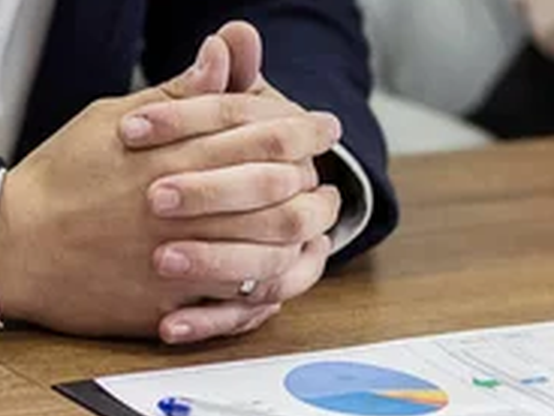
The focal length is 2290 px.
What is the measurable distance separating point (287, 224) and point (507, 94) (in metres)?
0.92

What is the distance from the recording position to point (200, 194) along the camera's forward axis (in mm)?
1165

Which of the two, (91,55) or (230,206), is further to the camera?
(91,55)

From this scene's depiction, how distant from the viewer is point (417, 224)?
1456 millimetres

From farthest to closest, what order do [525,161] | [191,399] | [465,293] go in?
[525,161], [465,293], [191,399]

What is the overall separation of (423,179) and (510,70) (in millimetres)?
559

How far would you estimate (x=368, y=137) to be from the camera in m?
1.41

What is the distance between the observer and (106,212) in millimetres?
1175

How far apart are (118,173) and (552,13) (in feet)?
2.90

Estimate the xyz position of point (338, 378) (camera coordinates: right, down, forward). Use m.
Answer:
(0.03, 0.08, 1.14)

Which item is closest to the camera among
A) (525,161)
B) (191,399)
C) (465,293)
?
(191,399)

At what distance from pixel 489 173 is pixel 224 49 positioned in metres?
0.42

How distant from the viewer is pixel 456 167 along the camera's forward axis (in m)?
1.61

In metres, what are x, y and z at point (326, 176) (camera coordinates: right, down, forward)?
(0.03, -0.02, 1.36)

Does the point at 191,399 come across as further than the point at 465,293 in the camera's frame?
No

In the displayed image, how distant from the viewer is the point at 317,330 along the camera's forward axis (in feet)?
4.02

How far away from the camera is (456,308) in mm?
1278

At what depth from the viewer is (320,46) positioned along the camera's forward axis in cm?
155

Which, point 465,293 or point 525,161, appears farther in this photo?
point 525,161

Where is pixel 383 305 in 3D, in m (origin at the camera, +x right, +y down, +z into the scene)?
(0.06, 0.05, 1.28)

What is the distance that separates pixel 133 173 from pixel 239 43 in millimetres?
100

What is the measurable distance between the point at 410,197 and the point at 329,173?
178 mm

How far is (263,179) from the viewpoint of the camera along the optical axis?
3.88 ft
